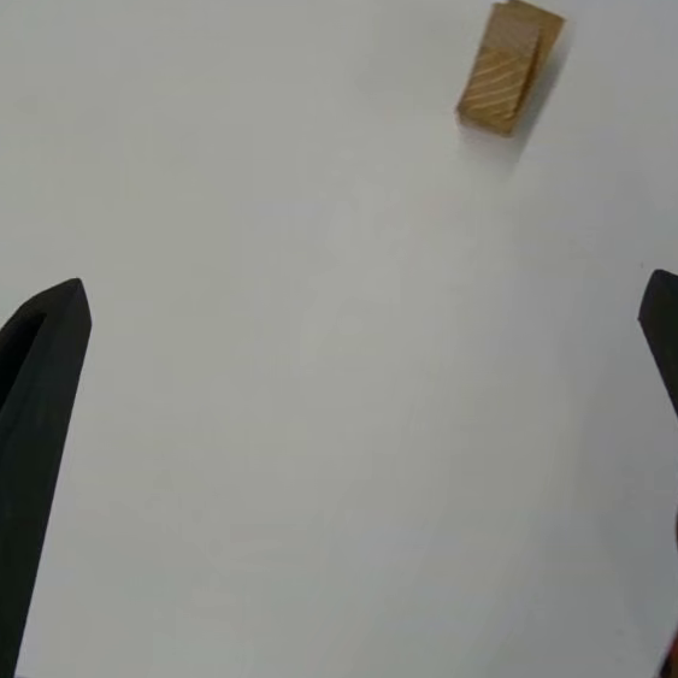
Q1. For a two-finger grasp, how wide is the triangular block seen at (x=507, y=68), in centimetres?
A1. Best guess: 3.2 cm.

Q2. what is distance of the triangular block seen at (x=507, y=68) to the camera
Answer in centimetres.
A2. Roughly 38.3 cm.

